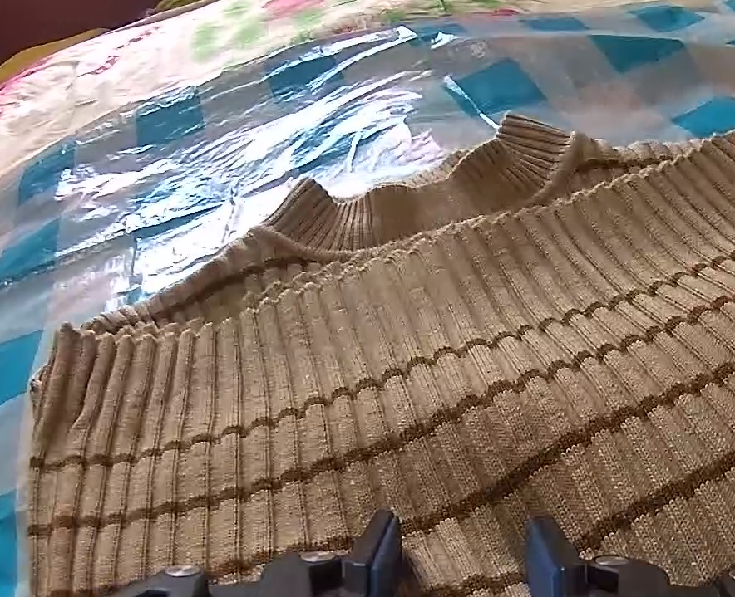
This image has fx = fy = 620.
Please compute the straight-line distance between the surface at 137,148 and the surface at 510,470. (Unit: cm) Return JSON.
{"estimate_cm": 39.9}
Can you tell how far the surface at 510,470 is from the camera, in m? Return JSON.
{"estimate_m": 0.165}
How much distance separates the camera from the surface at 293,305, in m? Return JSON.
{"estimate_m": 0.255}
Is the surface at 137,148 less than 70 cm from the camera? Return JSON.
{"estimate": true}
